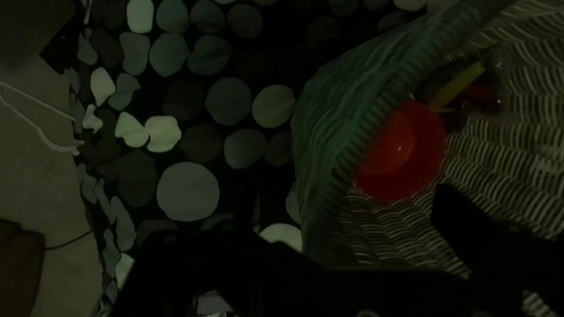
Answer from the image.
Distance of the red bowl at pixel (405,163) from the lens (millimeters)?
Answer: Approximately 411 mm.
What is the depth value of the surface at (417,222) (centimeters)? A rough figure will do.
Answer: Roughly 38 cm.
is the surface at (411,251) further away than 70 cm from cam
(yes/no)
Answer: No
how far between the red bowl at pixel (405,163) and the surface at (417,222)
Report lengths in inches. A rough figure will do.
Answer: Estimated: 3 in.
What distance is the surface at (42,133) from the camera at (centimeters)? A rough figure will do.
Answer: Depth: 113 cm.
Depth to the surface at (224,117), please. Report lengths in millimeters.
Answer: Estimated at 378 mm.
